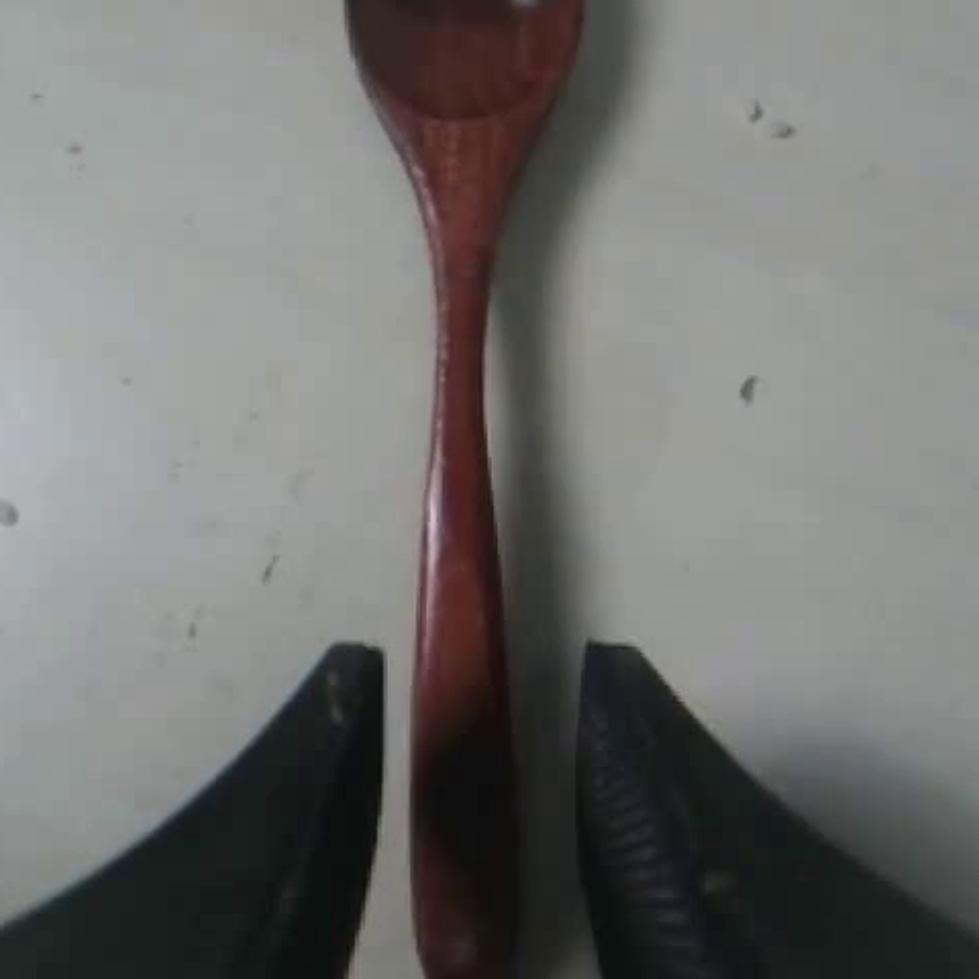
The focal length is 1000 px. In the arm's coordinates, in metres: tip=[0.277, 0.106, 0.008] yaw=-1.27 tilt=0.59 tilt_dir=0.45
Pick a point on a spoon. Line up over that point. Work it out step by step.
Spoon: at (464, 76)
Where the gripper would land: (494, 710)
Offset right in the picture ≈ -0.007 m
Offset up in the picture ≈ 0.101 m
Picture right, in the arm's axes = (cos(yaw), sin(yaw)) = (cos(-1.27), sin(-1.27)) = (0.296, -0.955)
Picture up, in the arm's axes = (-sin(yaw), cos(yaw)) = (0.955, 0.296)
Move = offset right * picture right + offset up * picture up = -0.007 * (0.296, -0.955) + 0.101 * (0.955, 0.296) = (0.094, 0.037) m
New position = tip + move = (0.277, 0.106) + (0.094, 0.037) = (0.371, 0.143) m
Length of the move = sqrt(0.094^2 + 0.037^2) = 0.101 m
Lined up before the move (within 0.02 m)? 0.101 >= 0.02, so no
